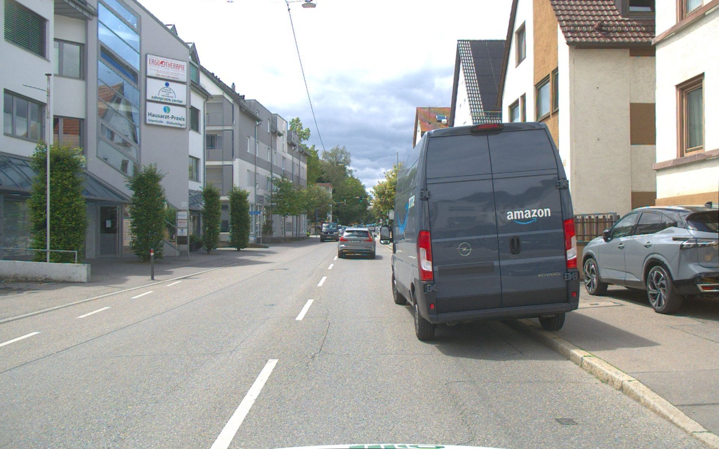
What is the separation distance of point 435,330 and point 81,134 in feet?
79.2

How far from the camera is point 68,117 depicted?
26.6 metres

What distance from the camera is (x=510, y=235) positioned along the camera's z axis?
24.6 ft

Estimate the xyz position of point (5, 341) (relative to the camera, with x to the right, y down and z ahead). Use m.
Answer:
(-5.27, 1.68, 8.85)

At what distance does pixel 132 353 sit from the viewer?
25.2ft

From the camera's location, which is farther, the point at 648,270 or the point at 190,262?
the point at 190,262

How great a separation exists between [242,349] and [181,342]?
3.62ft

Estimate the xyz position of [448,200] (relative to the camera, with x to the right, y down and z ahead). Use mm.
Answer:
(1030, -241, 7495)

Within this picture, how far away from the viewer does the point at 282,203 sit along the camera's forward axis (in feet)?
194

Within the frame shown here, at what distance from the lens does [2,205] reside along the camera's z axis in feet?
69.7

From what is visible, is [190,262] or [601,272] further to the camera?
[190,262]

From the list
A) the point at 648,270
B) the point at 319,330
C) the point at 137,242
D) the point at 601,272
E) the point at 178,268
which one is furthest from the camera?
the point at 137,242

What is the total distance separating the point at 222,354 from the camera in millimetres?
7500

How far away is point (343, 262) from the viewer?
89.4 feet

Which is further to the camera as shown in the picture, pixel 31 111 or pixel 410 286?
pixel 31 111

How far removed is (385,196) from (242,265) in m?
49.5

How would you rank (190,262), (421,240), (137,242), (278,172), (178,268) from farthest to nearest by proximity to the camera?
(278,172), (190,262), (137,242), (178,268), (421,240)

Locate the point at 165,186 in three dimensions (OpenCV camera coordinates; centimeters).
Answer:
(-965, -159, 2915)

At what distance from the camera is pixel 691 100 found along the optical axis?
13609 mm

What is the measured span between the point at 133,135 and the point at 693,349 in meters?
30.1

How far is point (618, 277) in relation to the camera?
10832 mm

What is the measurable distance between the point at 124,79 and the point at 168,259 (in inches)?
322

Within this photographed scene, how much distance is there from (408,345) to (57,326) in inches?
242
